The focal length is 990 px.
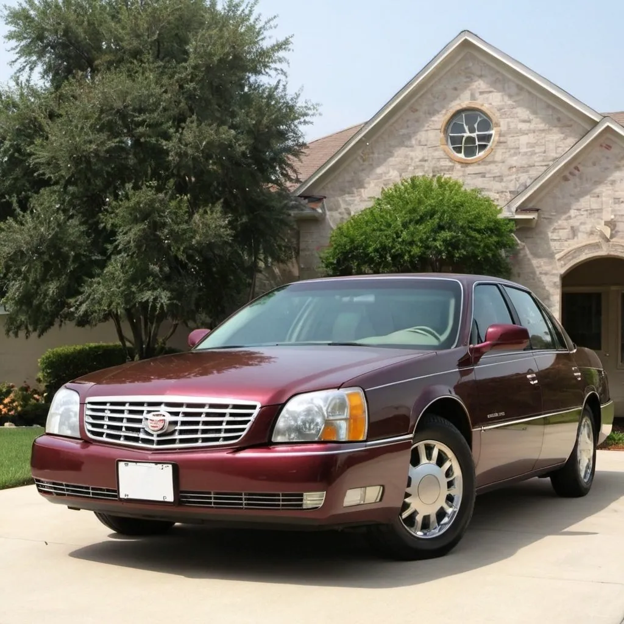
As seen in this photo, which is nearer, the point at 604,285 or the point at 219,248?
the point at 219,248

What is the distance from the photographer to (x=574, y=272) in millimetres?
19328

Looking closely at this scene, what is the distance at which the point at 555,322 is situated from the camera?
25.9 ft

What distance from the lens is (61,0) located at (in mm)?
17328

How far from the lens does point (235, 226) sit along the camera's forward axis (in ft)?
56.2

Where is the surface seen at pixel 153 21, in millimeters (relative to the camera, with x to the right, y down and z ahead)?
(-2675, -4922, 16688)

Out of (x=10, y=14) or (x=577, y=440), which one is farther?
(x=10, y=14)

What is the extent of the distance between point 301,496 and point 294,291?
7.71 feet

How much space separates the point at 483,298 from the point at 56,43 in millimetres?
13013

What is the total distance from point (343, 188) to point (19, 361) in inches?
308

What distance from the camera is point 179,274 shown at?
16500 millimetres

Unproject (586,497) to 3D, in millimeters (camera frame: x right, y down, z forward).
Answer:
(2213, 1496, 7953)

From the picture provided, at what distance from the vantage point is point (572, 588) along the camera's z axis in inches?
195

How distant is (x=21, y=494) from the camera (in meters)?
8.06

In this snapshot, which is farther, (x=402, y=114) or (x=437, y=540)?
(x=402, y=114)

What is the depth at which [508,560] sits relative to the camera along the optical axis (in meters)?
5.52

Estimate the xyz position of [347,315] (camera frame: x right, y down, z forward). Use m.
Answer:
(0.23, 0.02, 6.36)

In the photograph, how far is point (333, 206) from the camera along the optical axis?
19141 mm

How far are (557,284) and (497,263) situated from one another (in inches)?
47.4

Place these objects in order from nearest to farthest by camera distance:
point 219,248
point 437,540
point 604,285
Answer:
point 437,540 < point 219,248 < point 604,285

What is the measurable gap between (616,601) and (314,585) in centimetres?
146

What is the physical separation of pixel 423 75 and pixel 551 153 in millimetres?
2822

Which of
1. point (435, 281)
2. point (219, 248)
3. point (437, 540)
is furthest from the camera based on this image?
point (219, 248)
